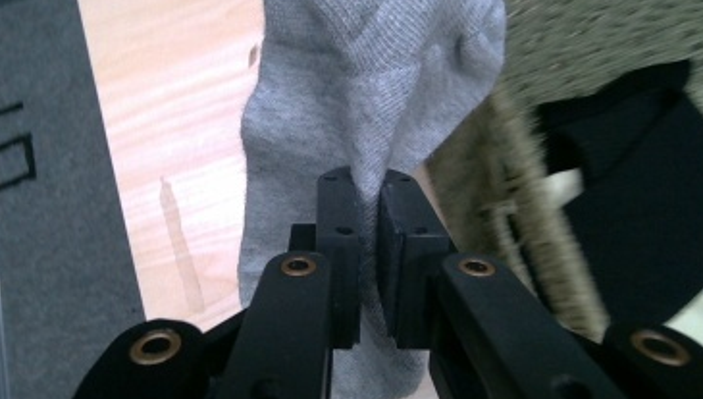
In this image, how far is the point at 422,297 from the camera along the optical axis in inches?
3.36

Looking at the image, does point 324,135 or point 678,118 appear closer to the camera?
point 324,135

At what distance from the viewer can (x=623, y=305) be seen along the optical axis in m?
0.210

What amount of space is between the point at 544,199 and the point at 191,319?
0.204 metres

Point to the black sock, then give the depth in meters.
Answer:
[650, 224], 0.218 meters

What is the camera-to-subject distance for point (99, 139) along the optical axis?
97.4cm

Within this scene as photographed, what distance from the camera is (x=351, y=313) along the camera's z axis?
8.7cm

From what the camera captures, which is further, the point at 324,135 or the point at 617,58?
the point at 617,58

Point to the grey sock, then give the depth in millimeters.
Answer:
[361,89], 100 millimeters

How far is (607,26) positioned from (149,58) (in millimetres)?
295

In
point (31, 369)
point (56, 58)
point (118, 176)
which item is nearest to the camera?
point (118, 176)

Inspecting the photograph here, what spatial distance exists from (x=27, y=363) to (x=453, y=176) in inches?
40.96

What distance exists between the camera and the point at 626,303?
210mm

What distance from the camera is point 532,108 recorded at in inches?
10.38

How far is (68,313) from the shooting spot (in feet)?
2.870

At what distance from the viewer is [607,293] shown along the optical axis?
0.686 ft

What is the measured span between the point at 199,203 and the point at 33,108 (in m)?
1.039

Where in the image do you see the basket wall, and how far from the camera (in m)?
(522, 212), 0.147 m

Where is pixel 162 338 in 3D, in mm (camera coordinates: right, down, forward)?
(-29, 21, 62)

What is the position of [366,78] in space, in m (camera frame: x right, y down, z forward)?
(0.004, -0.029, 0.100)
